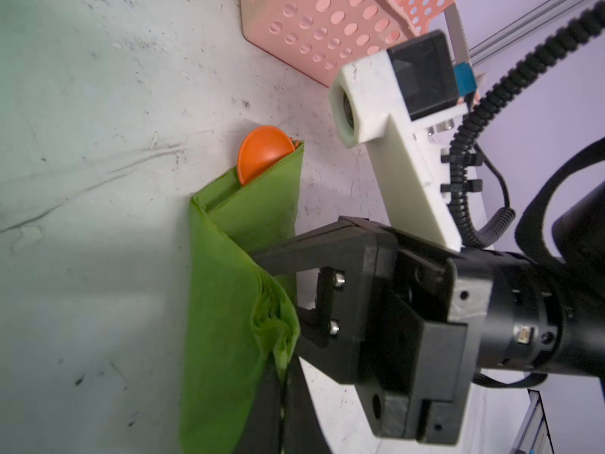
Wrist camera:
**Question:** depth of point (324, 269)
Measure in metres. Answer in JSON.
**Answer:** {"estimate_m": 0.139}

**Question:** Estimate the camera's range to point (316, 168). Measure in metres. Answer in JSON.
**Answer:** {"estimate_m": 0.214}

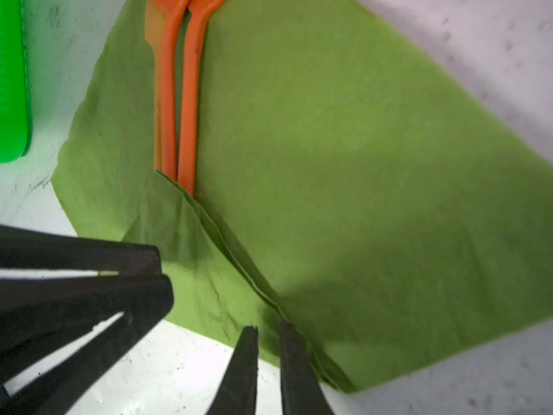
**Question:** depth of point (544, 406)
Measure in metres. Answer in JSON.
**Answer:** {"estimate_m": 0.067}

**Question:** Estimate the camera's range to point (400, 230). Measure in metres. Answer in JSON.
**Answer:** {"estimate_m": 0.075}

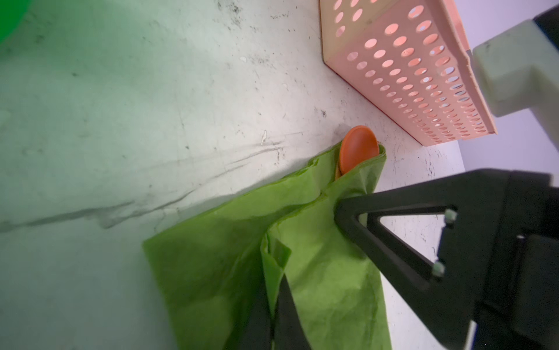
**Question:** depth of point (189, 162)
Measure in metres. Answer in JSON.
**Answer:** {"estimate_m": 0.090}

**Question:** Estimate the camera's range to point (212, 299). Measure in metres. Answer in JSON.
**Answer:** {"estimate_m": 0.081}

